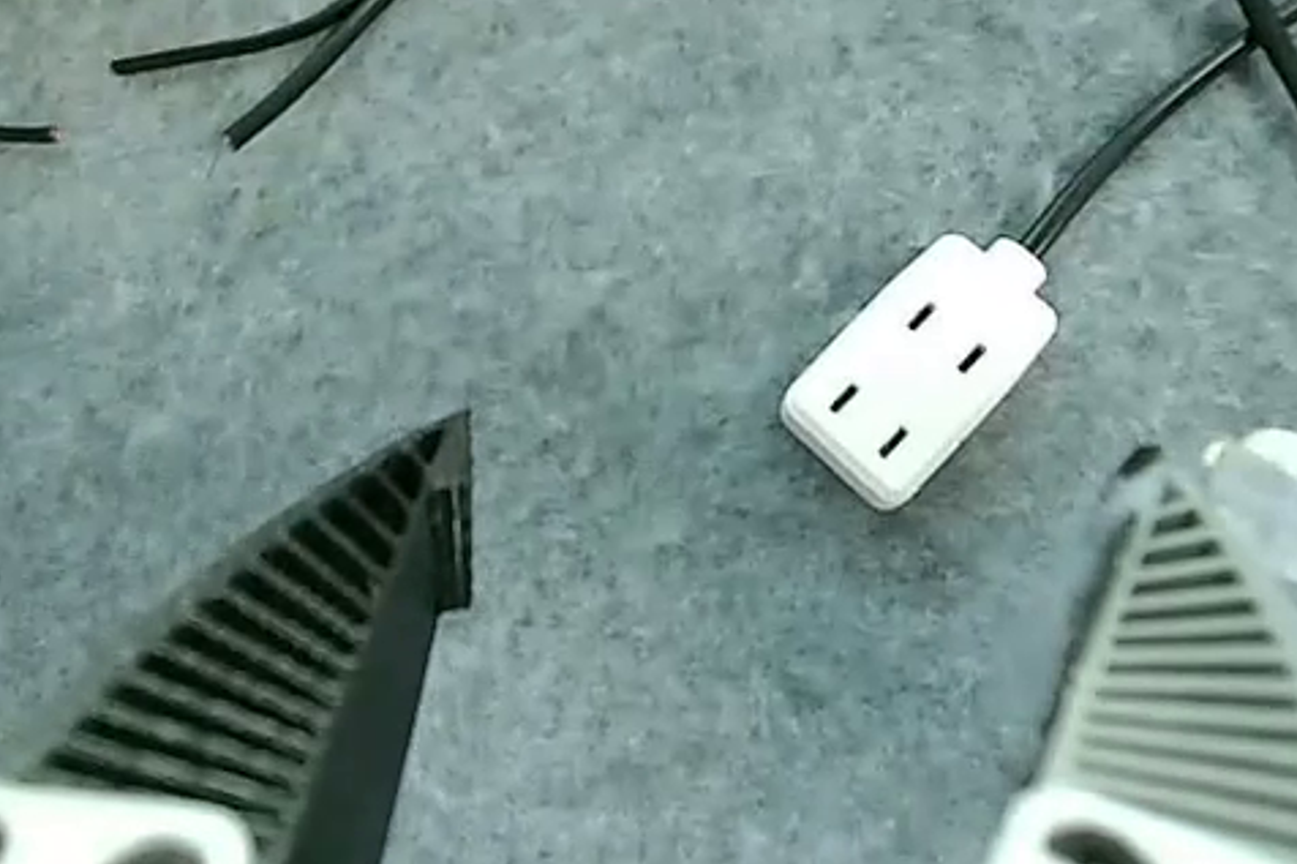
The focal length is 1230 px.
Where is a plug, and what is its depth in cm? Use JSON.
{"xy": [949, 336], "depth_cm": 23.0}
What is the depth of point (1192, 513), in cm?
10.4
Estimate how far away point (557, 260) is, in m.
0.268
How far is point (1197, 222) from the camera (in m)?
0.243
